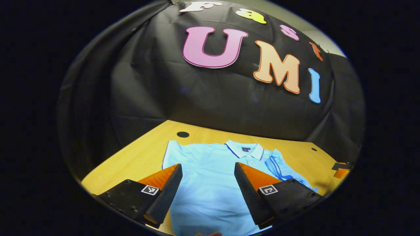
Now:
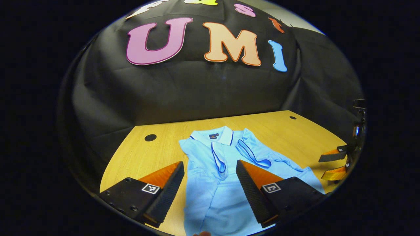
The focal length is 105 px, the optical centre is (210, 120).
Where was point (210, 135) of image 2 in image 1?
[242, 148]
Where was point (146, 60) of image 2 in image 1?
[201, 62]
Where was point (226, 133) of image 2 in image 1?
[258, 150]
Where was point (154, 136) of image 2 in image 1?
[187, 134]
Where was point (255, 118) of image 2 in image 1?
[282, 142]
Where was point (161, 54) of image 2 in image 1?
[216, 61]
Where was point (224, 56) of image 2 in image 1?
[270, 78]
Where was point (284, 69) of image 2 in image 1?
[318, 101]
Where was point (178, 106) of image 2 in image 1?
[217, 113]
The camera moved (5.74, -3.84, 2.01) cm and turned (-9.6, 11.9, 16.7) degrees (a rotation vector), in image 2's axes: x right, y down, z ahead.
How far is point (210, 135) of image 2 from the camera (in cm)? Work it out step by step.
Same point in image 1: (242, 148)
Lens distortion: too large to triangulate
Depth by eye: about 40.2 cm
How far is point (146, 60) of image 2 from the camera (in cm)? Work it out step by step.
Same point in image 1: (201, 62)
Lens distortion: too large to triangulate
Depth by eye: about 32.3 cm
